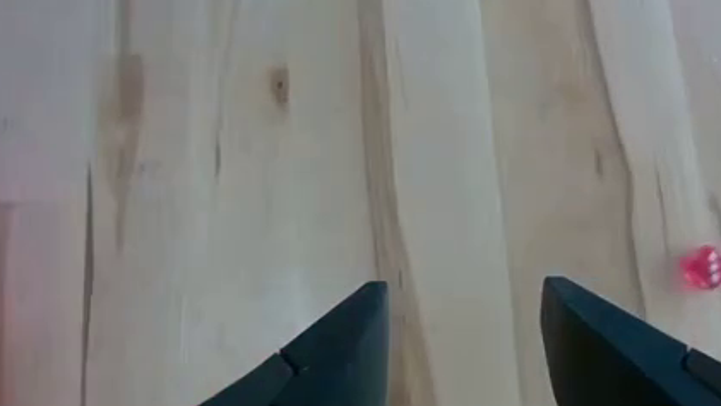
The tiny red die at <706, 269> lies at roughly 210 mm from the camera.
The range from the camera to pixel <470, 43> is 250 mm.
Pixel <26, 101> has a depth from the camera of 264 mm.
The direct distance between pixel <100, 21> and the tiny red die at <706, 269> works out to 286 mm.
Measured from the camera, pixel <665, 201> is 226 mm away.
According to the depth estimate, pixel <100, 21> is 269 mm from the camera.
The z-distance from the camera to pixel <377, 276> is 232 mm.
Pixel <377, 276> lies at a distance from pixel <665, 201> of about 127 mm.
